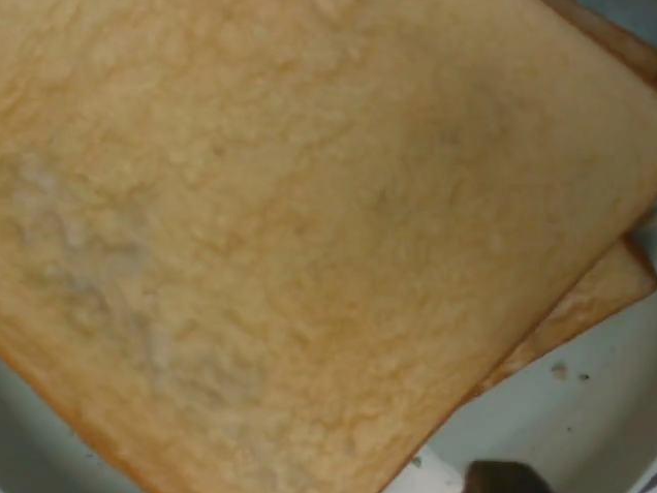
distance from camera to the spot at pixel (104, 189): 170 mm
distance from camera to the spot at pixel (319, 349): 166 mm
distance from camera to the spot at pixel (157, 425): 171 mm
